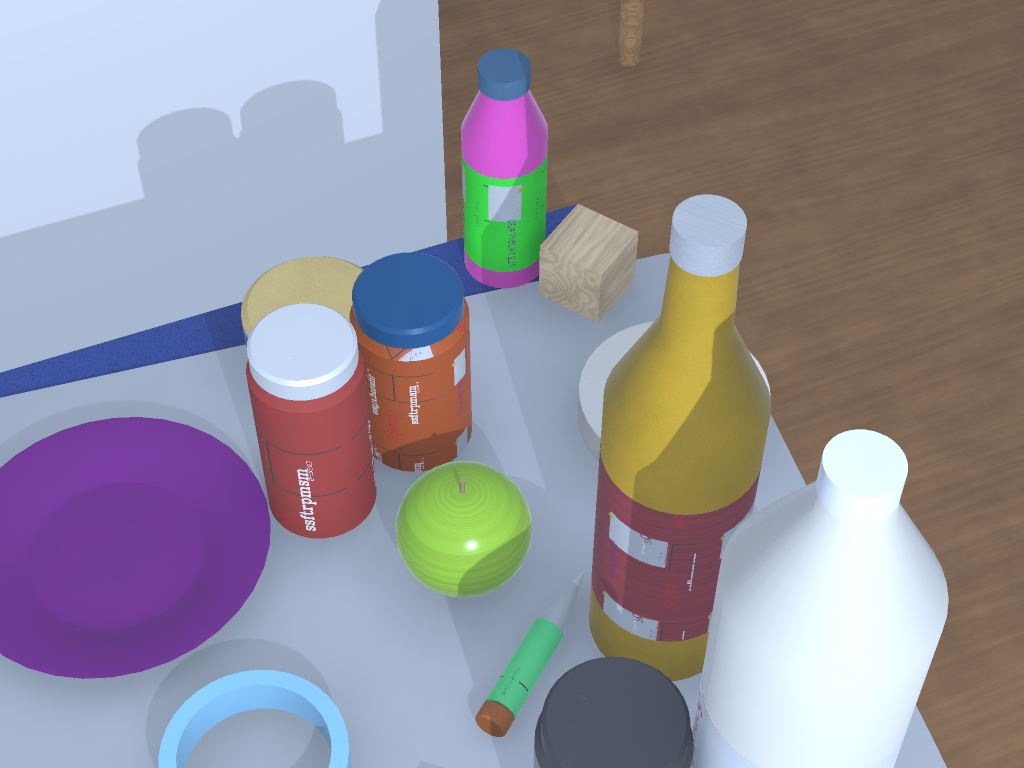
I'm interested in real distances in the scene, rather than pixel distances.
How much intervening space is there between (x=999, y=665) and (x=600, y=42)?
996 millimetres

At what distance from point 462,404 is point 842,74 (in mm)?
1420

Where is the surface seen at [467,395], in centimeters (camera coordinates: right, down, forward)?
(-2.5, 0.6, 97.8)

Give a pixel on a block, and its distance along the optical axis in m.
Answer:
[587, 263], 1.049 m

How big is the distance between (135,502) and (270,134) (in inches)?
18.84

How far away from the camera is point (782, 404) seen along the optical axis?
1912 millimetres

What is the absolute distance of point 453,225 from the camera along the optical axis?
2084mm

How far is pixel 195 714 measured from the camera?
87.9cm

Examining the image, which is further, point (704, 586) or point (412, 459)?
point (412, 459)

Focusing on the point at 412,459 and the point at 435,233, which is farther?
the point at 435,233

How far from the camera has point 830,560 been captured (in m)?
0.63

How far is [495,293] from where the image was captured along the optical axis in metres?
1.09

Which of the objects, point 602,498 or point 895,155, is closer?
point 602,498

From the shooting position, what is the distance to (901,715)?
0.69 metres

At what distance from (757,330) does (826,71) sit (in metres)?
0.46

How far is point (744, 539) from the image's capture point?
67.7 centimetres

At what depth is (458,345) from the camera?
934 millimetres

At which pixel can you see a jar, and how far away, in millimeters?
[414, 359], 922 millimeters

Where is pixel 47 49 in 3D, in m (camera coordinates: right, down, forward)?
(-0.328, -0.236, 1.246)
